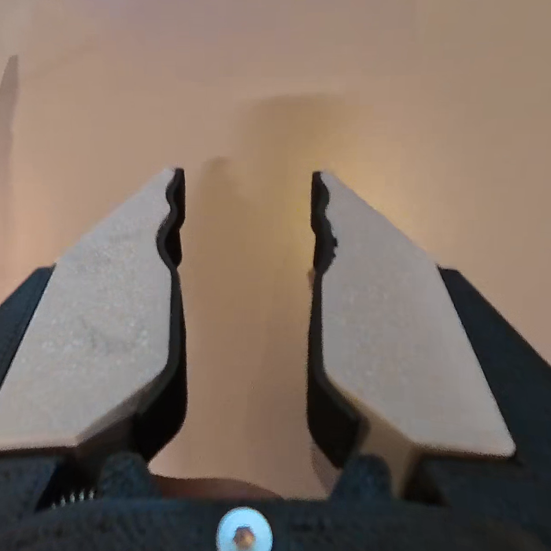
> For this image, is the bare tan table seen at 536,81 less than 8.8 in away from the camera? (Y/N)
Y
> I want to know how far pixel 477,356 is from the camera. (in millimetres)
About 80 mm.
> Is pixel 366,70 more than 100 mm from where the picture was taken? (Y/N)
Y
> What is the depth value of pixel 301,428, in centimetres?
Looks like 18.9 cm.
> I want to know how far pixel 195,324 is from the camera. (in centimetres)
It's roughly 21.9 cm from the lens.
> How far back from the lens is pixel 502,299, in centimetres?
It's about 16.4 cm away.
